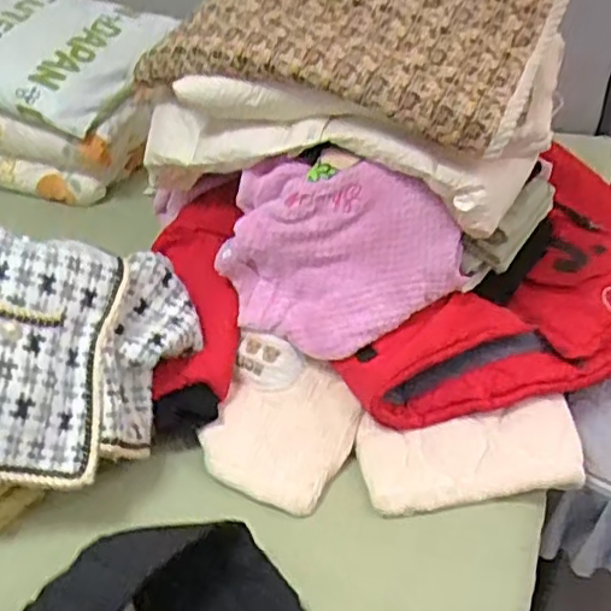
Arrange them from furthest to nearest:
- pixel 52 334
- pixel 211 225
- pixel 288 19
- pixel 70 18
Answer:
pixel 70 18 → pixel 211 225 → pixel 288 19 → pixel 52 334

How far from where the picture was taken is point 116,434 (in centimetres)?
80.0

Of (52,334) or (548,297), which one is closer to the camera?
(52,334)

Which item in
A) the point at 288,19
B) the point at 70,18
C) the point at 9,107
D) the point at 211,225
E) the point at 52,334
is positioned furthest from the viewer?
the point at 70,18

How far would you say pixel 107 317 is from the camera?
2.705 feet

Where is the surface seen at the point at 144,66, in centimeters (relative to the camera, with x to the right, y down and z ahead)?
(-22.8, -33.7, 101.3)

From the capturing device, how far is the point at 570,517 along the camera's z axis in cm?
93.3

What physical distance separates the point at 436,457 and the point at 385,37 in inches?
19.80

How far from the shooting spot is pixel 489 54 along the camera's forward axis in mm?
828

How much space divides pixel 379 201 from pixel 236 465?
0.361 metres

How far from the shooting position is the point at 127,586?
65.8 centimetres

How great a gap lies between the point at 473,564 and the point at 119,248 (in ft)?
3.129

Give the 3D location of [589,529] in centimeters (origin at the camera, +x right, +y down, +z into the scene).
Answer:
(35.8, 28.2, 92.9)

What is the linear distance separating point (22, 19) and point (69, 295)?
833 mm

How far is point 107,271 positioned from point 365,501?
1.337ft

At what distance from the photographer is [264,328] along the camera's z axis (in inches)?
36.82

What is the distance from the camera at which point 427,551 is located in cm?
80.2

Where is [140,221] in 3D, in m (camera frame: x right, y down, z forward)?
(-0.322, -0.164, 1.406)

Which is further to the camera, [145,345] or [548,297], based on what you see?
[548,297]

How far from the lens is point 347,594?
757mm

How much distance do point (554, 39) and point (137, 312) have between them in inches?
25.69

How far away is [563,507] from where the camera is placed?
92.6cm
